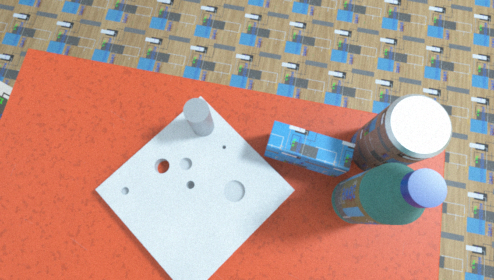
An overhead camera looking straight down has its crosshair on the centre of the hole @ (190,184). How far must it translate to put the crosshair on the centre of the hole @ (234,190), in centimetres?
5.5
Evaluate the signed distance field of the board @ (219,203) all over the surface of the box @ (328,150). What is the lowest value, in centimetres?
0.6
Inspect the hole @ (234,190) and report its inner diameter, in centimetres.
2.7
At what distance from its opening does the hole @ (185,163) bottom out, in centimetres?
0.7
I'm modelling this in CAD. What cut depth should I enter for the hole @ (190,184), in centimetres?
1.4
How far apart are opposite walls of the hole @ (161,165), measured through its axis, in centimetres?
1.9
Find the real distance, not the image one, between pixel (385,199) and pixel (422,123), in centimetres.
9.1
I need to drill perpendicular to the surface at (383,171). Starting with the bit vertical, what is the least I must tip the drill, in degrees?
66
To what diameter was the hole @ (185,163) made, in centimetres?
1.6
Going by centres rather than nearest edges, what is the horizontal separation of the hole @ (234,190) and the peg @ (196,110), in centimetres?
9.3
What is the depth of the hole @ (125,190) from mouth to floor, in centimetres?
0.8
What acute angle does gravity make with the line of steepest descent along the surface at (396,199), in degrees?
24
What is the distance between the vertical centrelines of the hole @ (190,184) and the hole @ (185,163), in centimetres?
2.7
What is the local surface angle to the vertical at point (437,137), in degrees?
90
